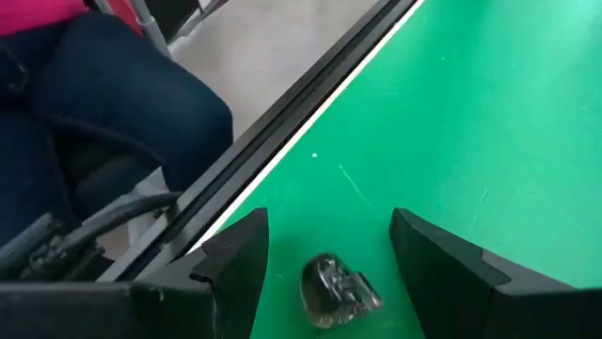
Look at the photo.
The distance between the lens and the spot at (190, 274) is 0.06 m.
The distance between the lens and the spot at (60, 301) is 0.03 m.
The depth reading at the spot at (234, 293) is 0.07 m.
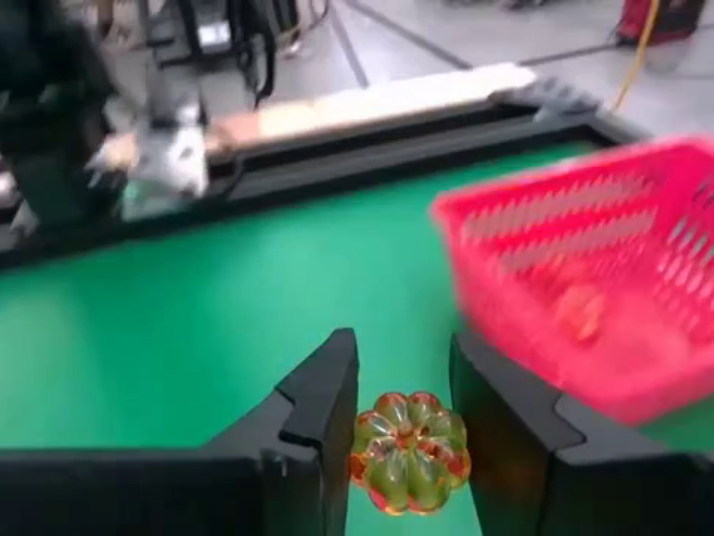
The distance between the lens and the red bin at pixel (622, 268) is 0.26 m.
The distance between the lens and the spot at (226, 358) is 0.23 m.
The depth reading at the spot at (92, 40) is 0.25 m.
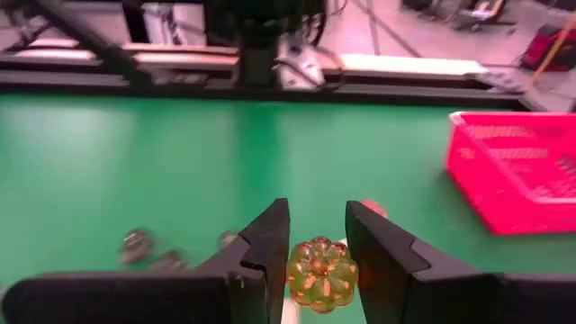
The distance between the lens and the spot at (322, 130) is 0.34 m.
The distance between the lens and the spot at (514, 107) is 0.41 m.
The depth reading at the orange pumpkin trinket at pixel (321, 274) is 0.08 m.
